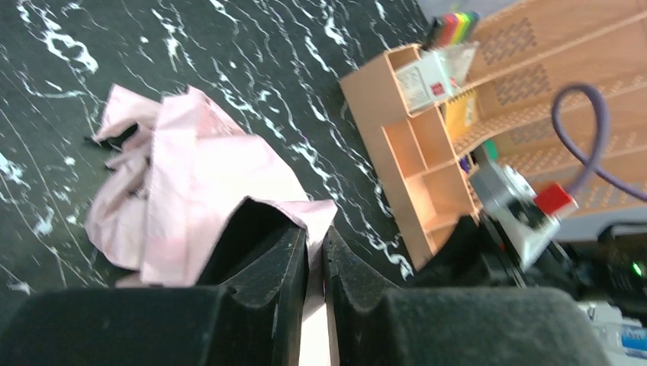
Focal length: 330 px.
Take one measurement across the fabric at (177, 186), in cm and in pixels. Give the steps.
True size ≈ 16.2 cm
Edges: (104, 184), (304, 192)
Apparent size = √((304 − 104)² + (192 − 184)²) = 200 px
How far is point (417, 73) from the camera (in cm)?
39.6
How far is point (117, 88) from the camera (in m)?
0.284
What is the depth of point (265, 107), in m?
0.388
